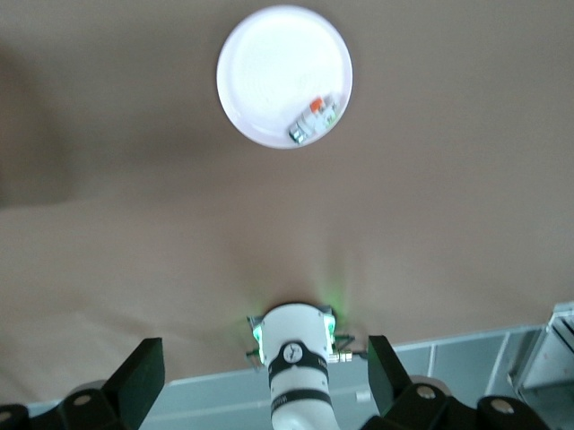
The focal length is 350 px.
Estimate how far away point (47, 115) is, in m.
0.493
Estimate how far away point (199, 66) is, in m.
0.471
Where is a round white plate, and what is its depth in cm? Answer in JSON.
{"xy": [283, 58], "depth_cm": 47.0}
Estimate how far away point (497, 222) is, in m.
0.667
